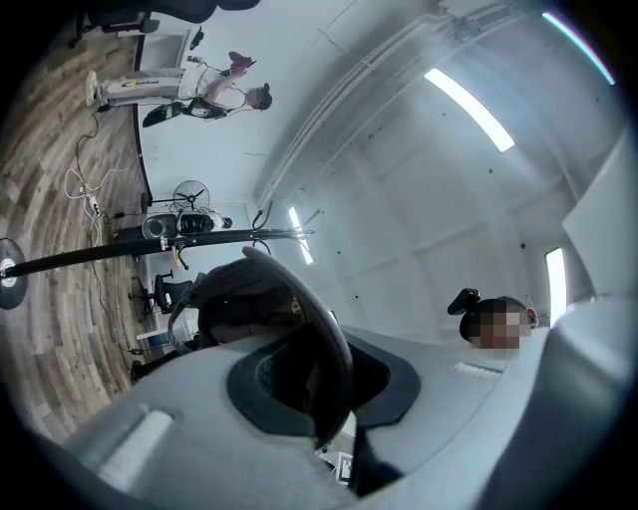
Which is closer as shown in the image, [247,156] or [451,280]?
[451,280]

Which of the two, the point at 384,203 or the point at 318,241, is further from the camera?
the point at 318,241

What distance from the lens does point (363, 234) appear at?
2.99 metres

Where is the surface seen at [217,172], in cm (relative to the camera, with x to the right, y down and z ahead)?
(-218.2, -174.7, 265.0)

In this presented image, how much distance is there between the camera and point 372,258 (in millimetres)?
2924

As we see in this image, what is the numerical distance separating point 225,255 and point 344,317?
3.20 meters

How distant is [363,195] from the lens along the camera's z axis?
2845 millimetres

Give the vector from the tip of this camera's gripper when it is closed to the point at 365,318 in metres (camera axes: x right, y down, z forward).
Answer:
(1.061, 1.446, 3.120)

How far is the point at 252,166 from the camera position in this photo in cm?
297.5

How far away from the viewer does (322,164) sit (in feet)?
9.86

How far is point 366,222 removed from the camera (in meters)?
2.91

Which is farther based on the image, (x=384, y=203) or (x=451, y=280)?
(x=384, y=203)

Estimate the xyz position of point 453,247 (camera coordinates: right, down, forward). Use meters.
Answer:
(2.038, -0.092, 1.840)

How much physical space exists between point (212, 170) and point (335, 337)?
12.394 ft

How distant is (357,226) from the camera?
3068mm

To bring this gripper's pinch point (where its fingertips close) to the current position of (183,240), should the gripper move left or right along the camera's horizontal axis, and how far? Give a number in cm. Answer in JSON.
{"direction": "left", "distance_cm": 54.6}

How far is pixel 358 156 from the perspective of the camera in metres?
2.73

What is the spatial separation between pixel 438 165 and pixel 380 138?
119.8cm

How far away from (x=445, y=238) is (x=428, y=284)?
0.82m

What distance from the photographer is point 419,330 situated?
2365 millimetres

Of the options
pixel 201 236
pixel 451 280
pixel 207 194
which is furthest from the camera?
pixel 207 194

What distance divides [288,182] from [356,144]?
1.85 m

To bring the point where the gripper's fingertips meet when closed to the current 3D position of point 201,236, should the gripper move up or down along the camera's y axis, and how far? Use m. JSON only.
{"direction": "up", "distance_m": 0.125}

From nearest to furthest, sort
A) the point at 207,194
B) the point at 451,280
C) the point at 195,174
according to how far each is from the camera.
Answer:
the point at 451,280 → the point at 195,174 → the point at 207,194

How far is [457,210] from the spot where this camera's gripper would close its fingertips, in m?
2.67

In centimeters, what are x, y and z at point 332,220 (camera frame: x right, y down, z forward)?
(31.9, -78.7, 351.6)

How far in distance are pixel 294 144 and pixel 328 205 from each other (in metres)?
1.55
